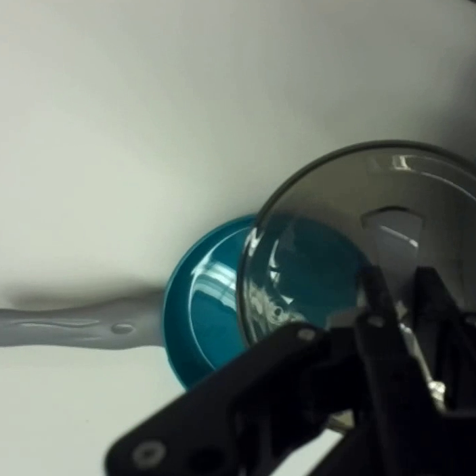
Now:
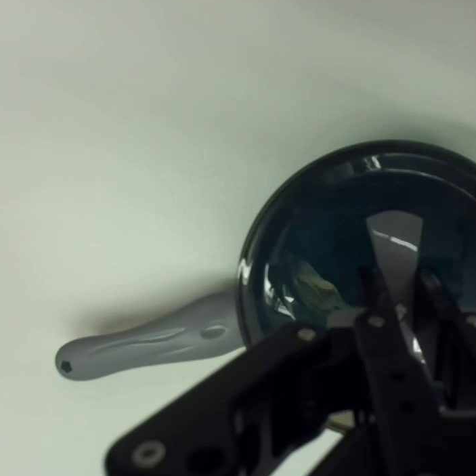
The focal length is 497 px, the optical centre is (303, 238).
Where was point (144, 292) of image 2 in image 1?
[67, 280]
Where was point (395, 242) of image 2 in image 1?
moved
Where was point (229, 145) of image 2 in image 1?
[175, 176]
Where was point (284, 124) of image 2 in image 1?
[225, 171]
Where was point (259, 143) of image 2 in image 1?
[201, 180]
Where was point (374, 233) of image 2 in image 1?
moved
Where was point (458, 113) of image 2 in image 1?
hidden
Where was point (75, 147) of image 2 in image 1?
[36, 141]
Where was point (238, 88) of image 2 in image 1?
[194, 132]
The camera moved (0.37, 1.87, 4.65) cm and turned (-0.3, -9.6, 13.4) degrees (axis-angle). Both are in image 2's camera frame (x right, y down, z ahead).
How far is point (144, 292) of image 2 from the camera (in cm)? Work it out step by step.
Match in image 1: (67, 280)
Lens distortion: small
Without the rotation = (67, 280) rotated by (0.3, 9.6, -13.4) degrees = (176, 316)
Shift in x = 176 − 144 = 32 px
Pixels from centre = 176 − 303 = -127 px
Depth = (focal length × move right − pixels from centre × move ahead) ÷ shift = (497 × 0.37 − (-127) × 4.65) ÷ 32 = (183.89 − (-590.55)) ÷ 32 = 774.44 ÷ 32 = 24.2 cm
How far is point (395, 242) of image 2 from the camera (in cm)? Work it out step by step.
Match in image 1: it moved, so can't triangulate
Depth by eye ≈ 17.8 cm
